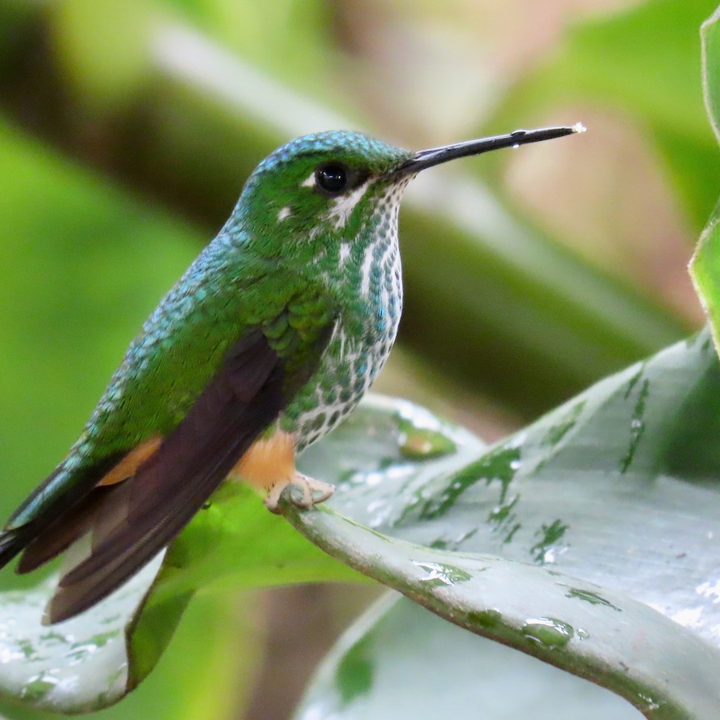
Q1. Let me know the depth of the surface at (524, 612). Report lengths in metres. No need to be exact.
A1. Its depth is about 0.10 m.

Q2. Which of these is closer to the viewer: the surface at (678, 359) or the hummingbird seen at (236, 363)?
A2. It looks like the surface at (678, 359) is nearer.

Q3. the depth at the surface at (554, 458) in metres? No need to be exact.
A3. Approximately 0.13 m.

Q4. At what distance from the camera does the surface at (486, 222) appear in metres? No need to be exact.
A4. Roughly 0.20 m from the viewpoint.

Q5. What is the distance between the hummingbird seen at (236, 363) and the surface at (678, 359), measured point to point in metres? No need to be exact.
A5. Estimated: 0.04 m.

